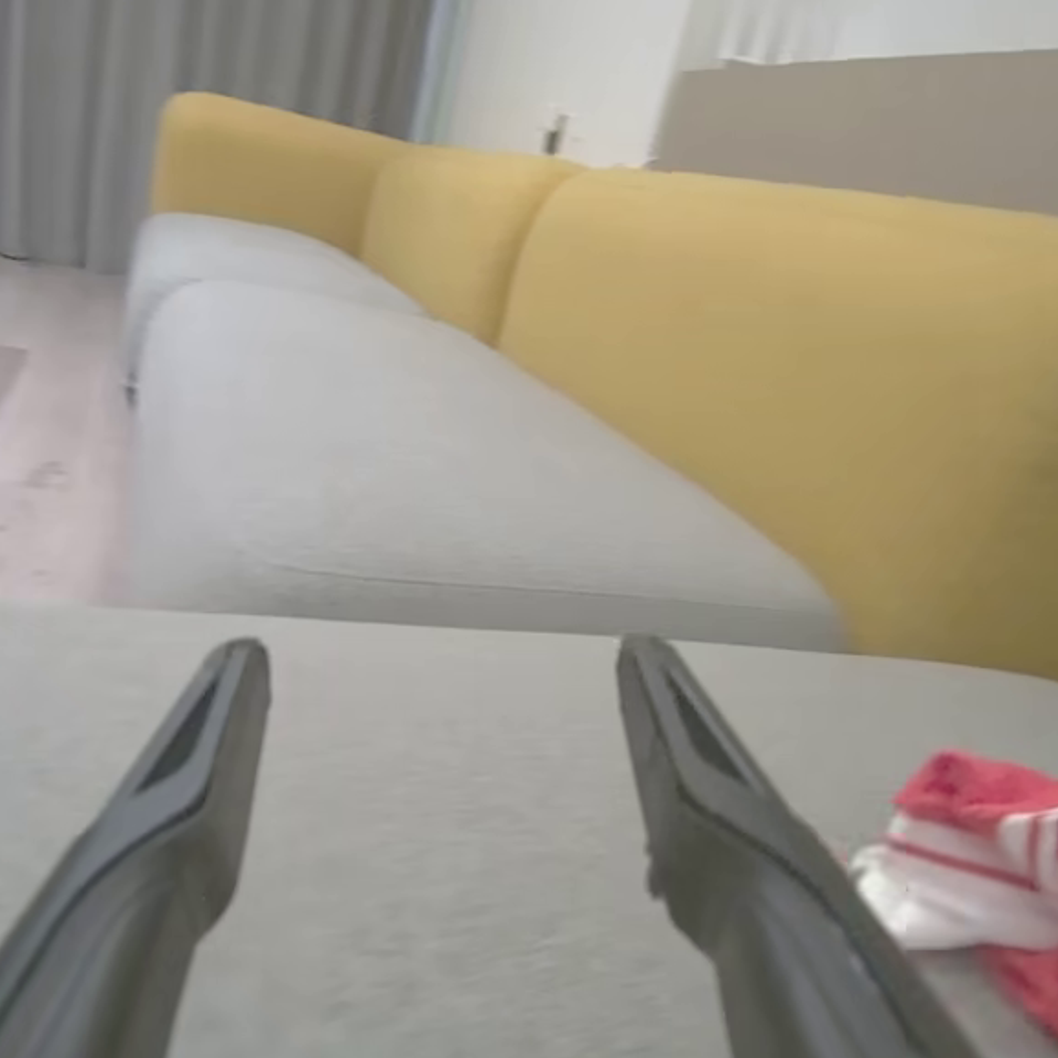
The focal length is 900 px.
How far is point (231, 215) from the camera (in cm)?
256.2
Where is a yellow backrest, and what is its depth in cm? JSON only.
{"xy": [971, 387], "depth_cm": 72.4}
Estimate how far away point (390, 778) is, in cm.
31.2
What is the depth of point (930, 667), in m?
0.571
